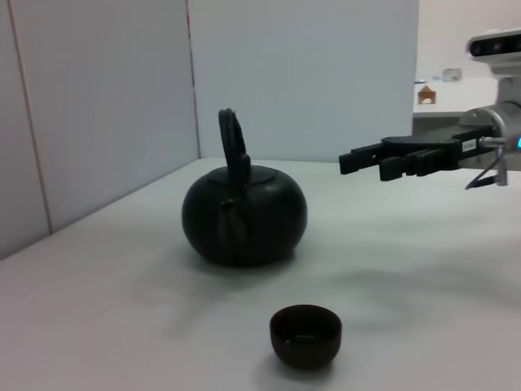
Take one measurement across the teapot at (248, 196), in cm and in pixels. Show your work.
True size: about 11.7 cm
Edge pixels: (201, 177), (306, 220)
Apparent size = sqrt((306 - 201)^2 + (220 - 177)^2) = 113 px
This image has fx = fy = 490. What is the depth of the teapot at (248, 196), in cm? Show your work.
Distance from the camera = focal length * true size / apparent size = 490 * 11.7 / 113 = 50.7 cm
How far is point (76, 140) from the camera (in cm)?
65.4
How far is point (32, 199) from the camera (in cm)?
59.4
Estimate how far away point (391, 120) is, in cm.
84.1
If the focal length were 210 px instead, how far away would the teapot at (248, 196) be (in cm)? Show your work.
Distance from the camera = focal length * true size / apparent size = 210 * 11.7 / 113 = 21.7 cm
